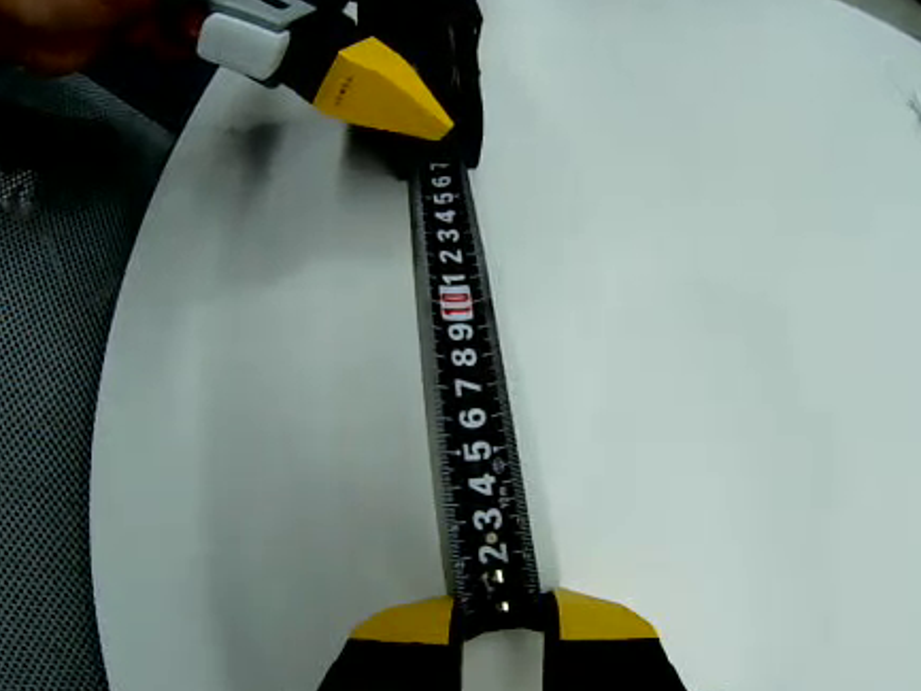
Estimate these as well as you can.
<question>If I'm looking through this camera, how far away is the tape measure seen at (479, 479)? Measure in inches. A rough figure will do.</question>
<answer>The tape measure seen at (479, 479) lies at roughly 5 inches from the camera.</answer>
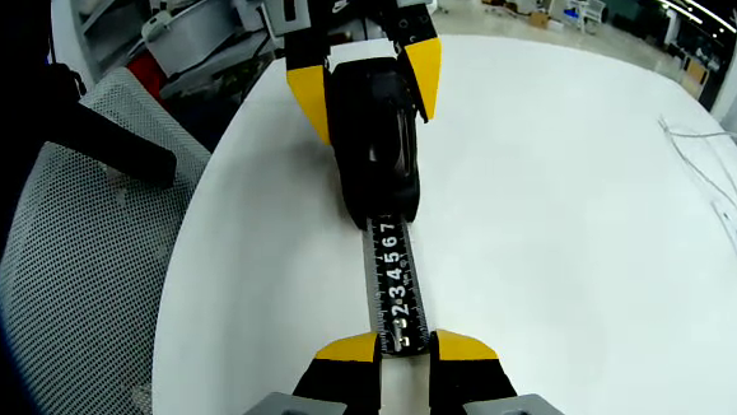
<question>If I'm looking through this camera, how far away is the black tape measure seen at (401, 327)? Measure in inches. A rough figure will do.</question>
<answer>The black tape measure seen at (401, 327) lies at roughly 4 inches from the camera.</answer>
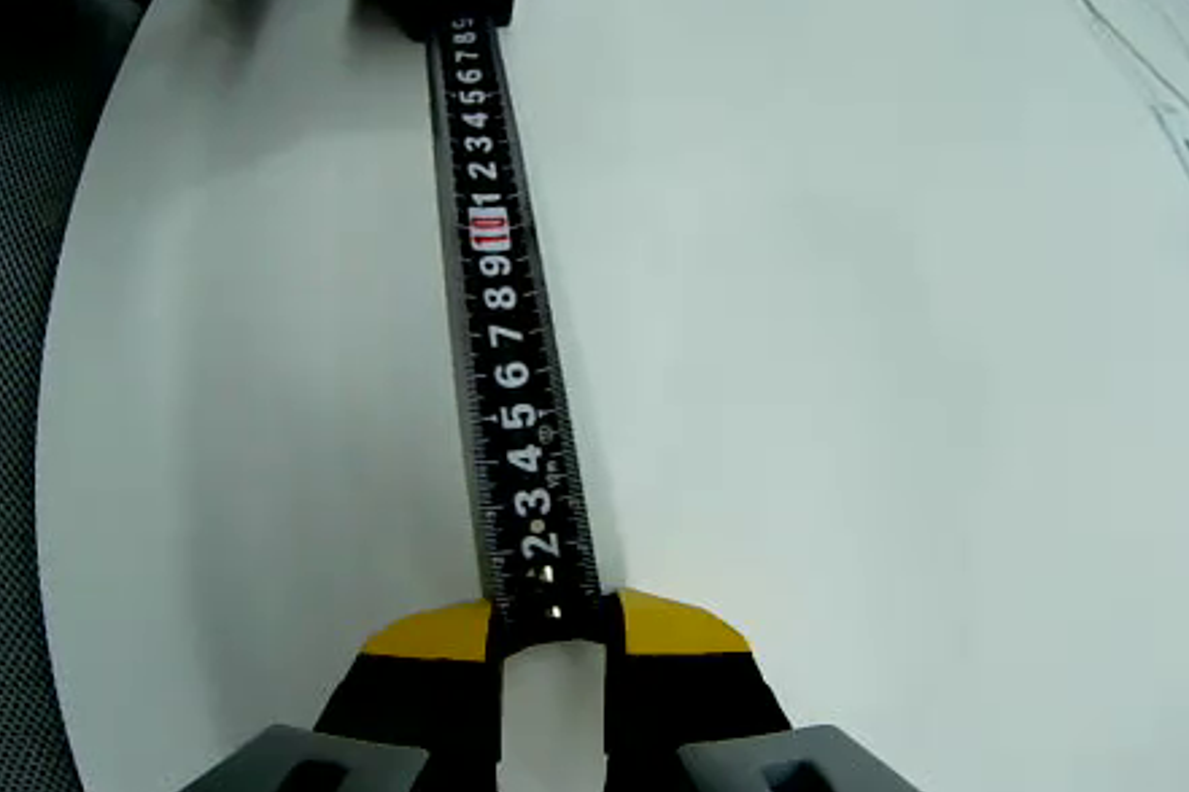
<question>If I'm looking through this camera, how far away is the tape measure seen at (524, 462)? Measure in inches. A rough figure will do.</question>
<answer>The tape measure seen at (524, 462) lies at roughly 5 inches from the camera.</answer>
